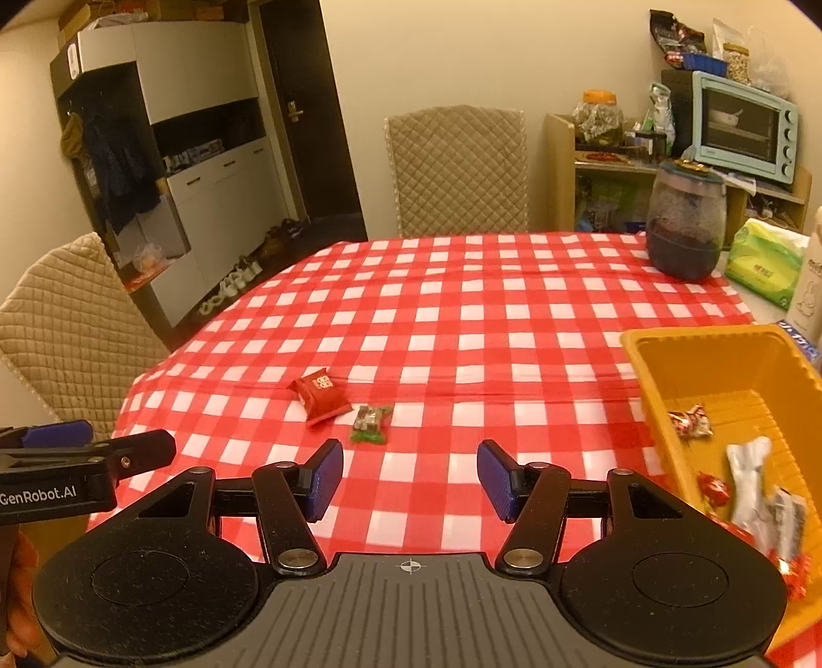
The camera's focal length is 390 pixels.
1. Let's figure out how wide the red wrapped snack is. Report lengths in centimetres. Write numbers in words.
Four centimetres.
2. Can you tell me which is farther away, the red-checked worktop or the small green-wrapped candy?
The red-checked worktop.
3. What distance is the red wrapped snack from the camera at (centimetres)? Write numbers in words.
Thirty-five centimetres.
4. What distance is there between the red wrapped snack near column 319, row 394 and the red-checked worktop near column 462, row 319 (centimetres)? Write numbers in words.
Nineteen centimetres.
